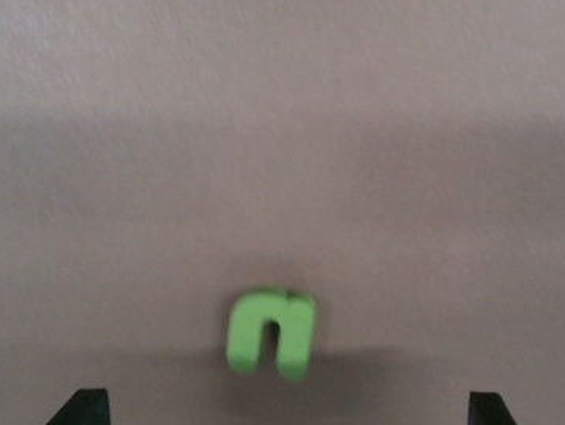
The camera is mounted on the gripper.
Operator: What's the z-distance of the surface at [455, 266] from the camera in cm? No need to be exact.
Robot: 17
Operator: Checking: how far is the surface at [153, 106] from my camera right now in cm? No need to be exact.
Robot: 17
Operator: Estimate the distance between the camera and the surface at [325, 386]. [cm] No need to be exact.
Robot: 19
Operator: At what distance from the camera does the surface at [205, 264] appear in cm? No need to be exact.
Robot: 18
Operator: Give me the range from the camera to the surface at [433, 35]. [cm] No need to be exact.
Robot: 16
Operator: Distance, the surface at [431, 10] to the surface at [153, 106] in cm? No need to be exact.
Robot: 8
